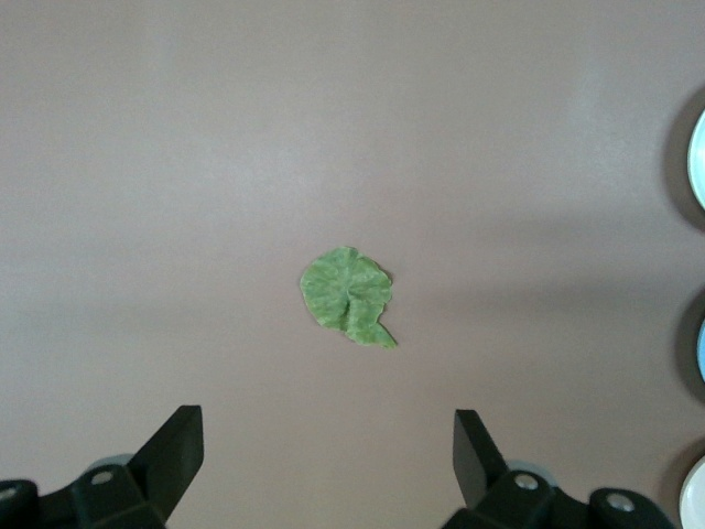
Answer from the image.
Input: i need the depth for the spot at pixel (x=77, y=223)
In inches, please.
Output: 22.7 in
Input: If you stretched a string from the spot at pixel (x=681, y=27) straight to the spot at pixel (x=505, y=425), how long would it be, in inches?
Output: 20.1 in
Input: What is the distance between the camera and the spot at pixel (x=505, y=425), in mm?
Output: 563 mm
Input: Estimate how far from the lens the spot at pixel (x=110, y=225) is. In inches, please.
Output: 22.5 in
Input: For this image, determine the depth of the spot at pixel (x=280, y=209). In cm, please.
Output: 54.6 cm
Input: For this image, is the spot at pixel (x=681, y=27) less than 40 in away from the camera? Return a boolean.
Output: true
